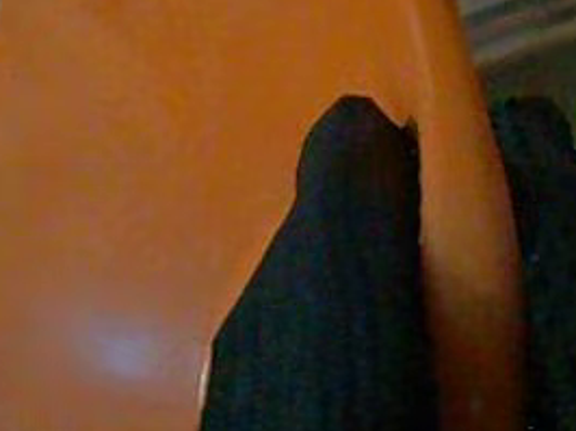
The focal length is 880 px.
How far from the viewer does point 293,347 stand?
0.063 m

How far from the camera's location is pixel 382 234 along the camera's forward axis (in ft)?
0.229

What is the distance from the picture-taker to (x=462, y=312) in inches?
2.60

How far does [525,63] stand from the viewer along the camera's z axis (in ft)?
1.145

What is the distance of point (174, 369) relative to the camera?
0.192m

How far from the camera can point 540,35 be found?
1.126ft

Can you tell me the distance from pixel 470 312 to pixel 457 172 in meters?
0.013

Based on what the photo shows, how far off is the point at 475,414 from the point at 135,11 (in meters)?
0.138

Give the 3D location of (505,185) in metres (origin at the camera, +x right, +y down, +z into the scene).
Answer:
(0.018, -0.003, 0.073)

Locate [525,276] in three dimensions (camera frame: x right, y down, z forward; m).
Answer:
(0.019, 0.005, 0.068)

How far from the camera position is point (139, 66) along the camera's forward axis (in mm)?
188

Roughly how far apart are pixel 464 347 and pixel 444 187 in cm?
1.4

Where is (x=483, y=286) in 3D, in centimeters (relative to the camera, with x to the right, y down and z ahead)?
(1.5, 0.5, 6.7)

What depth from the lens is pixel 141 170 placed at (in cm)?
19.4

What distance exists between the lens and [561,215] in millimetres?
69
